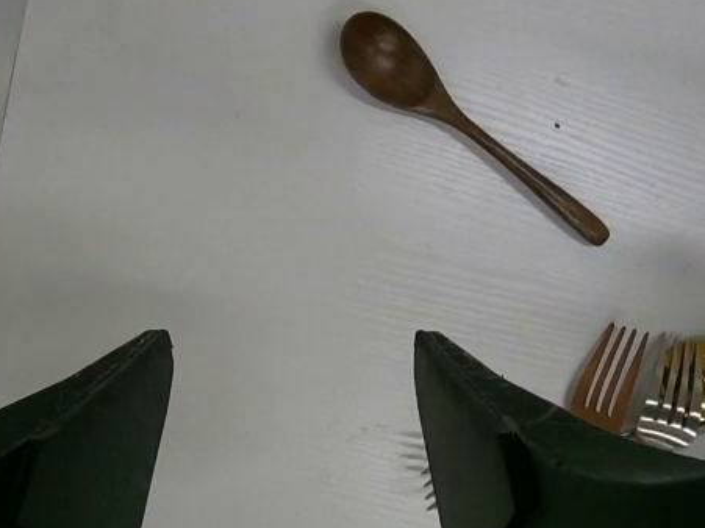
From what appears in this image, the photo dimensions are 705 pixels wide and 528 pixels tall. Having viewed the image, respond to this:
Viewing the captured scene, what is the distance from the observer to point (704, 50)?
30.6cm

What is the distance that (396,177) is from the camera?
0.293m

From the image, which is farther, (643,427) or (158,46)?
(643,427)

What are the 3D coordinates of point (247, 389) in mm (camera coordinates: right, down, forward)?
(-51, 61, 295)

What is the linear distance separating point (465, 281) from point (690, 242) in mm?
117

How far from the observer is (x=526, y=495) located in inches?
2.91

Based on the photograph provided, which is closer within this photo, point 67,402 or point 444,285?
point 67,402

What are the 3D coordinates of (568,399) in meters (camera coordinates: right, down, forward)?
(0.109, 0.069, 0.317)

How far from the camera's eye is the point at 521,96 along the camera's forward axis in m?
0.297

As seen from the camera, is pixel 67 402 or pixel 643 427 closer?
pixel 67 402

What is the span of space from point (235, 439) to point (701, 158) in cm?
26.8

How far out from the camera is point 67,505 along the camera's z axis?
0.087 m

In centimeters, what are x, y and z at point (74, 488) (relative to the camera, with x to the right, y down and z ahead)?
(-4.2, 3.4, 8.9)

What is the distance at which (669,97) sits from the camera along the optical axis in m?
0.307

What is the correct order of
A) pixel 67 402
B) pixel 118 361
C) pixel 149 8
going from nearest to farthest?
1. pixel 67 402
2. pixel 118 361
3. pixel 149 8

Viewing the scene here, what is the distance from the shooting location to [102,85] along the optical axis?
272 mm

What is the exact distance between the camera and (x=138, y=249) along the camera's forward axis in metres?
0.281

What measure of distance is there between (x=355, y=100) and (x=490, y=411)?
218 mm

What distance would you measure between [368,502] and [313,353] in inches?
3.27

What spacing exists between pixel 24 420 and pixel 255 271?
204 mm

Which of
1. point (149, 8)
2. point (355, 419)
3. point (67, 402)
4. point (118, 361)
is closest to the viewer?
point (67, 402)

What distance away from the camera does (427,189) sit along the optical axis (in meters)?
0.296

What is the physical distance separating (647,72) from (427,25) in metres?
0.110
